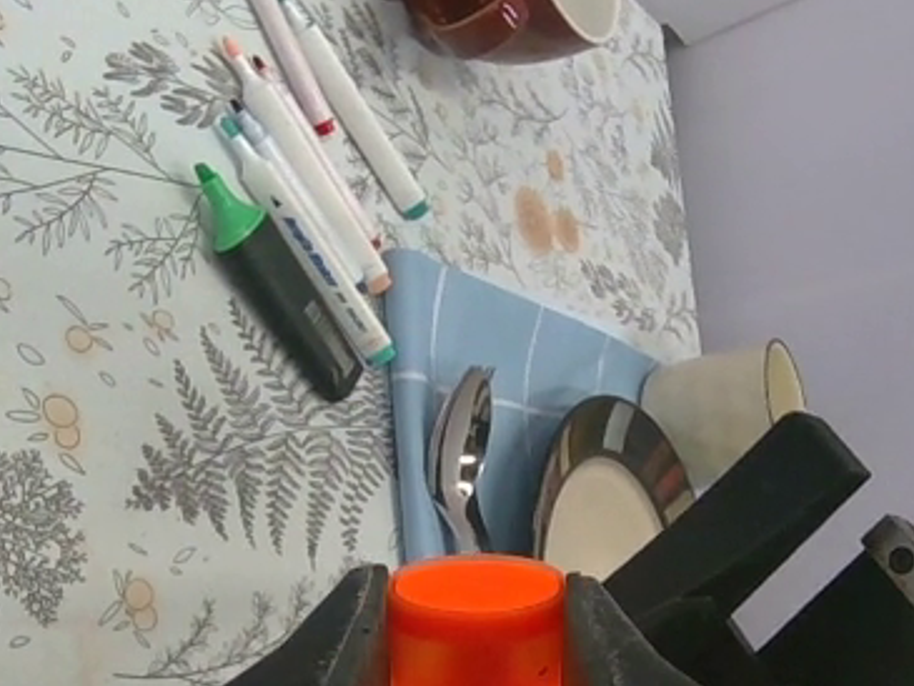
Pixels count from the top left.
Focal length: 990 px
### Compute the real length of the green highlighter. Answer in cm.
approx. 9.2 centimeters

### Which of the orange cap and the green highlighter is at the front, depth-wise?
the orange cap

### The green highlighter width? Answer in cm.
approx. 2.3 centimeters

